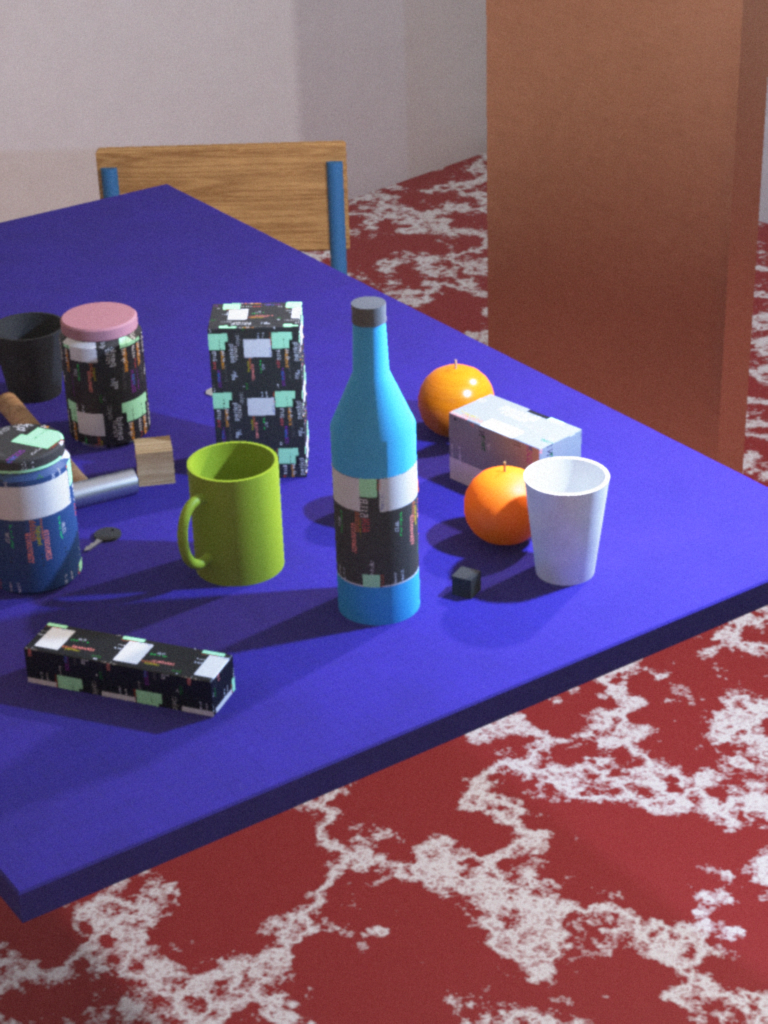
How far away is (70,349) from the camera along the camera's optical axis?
6.812 ft

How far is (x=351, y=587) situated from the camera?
5.805ft

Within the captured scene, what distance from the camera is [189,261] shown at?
2635mm

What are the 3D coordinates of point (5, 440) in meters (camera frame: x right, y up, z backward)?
(-0.354, 0.067, -1.817)

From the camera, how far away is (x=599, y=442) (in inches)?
82.78

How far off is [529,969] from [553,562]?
1047 millimetres

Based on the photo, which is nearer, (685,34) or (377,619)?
(377,619)

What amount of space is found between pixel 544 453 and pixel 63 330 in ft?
1.783

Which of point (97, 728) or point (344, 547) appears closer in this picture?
point (97, 728)

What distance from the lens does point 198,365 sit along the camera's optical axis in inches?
91.35

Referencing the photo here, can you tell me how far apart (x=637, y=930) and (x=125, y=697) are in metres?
1.298

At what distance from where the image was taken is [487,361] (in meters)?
2.305

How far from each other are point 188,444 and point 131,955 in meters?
0.938

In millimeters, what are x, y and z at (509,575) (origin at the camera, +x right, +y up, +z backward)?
(120, -61, -1852)

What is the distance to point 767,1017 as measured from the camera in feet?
8.498

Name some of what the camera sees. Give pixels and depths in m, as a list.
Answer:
- mug [233,514]: 1.813 m
- key [104,537]: 1.937 m

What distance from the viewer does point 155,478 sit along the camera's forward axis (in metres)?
2.040

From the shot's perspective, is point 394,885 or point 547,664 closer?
point 547,664
